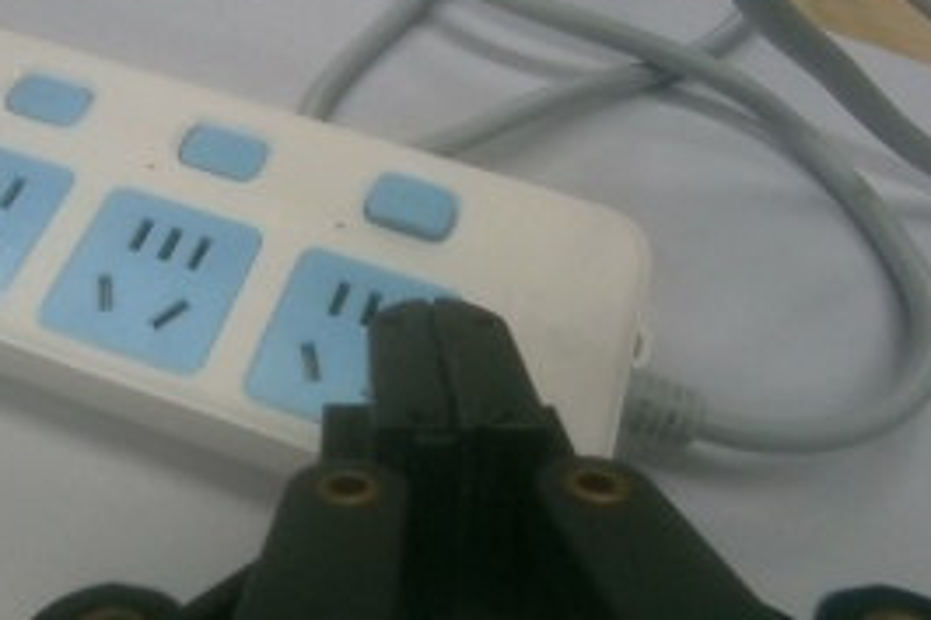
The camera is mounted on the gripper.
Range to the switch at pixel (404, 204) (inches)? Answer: ~6.1 in.
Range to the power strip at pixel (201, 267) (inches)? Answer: ~5.9 in.
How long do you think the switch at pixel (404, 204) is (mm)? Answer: ~19 mm.
